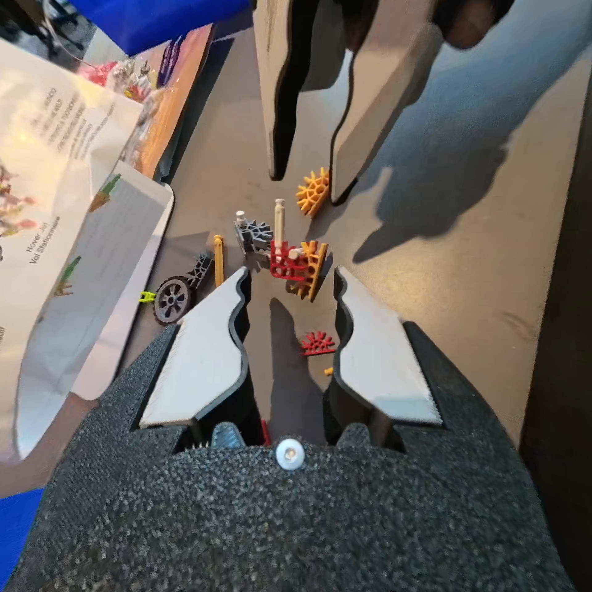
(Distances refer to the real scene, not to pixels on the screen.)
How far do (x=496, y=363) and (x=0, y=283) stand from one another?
0.222 m

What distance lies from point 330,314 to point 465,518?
12.6 centimetres

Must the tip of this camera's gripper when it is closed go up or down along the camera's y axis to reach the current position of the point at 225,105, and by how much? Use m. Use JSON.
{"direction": "up", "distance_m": 0.182}

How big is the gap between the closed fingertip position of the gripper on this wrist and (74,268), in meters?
0.141

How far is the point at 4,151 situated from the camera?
0.329ft

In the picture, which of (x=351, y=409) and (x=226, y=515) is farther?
(x=351, y=409)

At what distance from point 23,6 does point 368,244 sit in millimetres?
4282

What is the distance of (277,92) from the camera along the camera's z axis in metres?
0.110

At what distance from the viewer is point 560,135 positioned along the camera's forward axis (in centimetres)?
13.7

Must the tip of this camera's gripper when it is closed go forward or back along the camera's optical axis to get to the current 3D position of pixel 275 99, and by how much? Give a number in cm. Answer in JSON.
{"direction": "back", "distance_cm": 4.0}

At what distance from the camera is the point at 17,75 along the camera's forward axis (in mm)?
103

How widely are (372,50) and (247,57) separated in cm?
25.4

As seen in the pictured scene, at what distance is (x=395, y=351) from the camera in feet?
0.264

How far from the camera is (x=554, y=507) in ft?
0.313

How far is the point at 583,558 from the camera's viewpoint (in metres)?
0.088

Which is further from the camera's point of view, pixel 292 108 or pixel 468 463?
pixel 292 108

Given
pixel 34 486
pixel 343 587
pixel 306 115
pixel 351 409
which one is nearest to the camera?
pixel 343 587

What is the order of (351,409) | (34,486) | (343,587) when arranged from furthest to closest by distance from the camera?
(34,486) > (351,409) > (343,587)

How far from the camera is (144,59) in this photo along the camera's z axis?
322mm

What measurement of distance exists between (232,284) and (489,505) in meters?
0.105

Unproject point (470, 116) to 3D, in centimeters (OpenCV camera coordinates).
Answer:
(11.1, -11.4, 15.8)

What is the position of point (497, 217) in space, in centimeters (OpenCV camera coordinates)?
(11.4, -4.4, 14.0)

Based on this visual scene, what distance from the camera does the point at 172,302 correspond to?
21.5 cm

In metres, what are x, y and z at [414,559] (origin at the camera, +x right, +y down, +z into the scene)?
(0.019, 0.041, 0.039)

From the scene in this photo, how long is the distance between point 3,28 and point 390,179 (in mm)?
4861

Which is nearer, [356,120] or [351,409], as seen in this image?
[351,409]

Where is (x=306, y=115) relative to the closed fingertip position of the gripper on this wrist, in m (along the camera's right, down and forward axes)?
(0.009, -0.139, 0.061)
